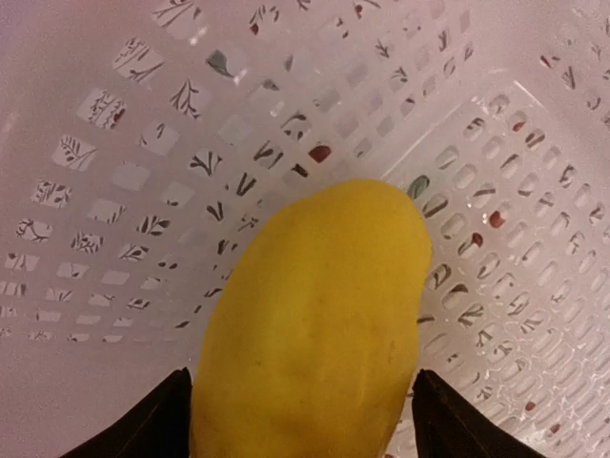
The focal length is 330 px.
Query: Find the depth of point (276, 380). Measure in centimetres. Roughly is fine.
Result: 6 centimetres.
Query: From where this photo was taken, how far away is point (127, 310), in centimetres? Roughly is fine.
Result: 9 centimetres.
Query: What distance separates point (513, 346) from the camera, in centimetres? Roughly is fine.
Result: 10 centimetres.
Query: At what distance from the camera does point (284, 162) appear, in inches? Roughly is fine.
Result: 3 inches.
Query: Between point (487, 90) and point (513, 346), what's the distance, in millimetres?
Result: 100 millimetres.
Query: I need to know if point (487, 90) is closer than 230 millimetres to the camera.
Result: Yes.
